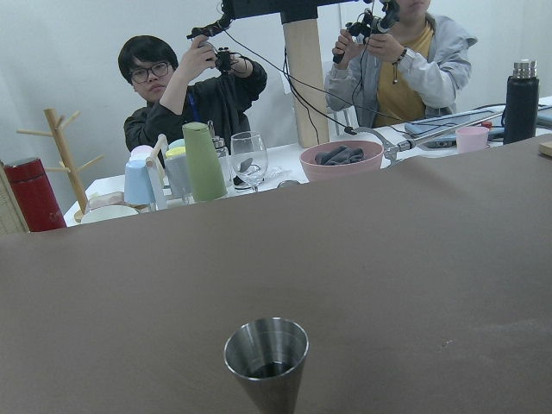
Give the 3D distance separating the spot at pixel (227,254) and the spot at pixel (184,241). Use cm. About 9.6 cm.
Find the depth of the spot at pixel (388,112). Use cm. 168.6 cm or so.
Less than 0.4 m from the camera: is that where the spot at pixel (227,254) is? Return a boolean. False
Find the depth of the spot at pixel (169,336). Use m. It's roughly 0.422 m from the lens.
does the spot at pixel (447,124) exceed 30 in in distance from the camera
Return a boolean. True
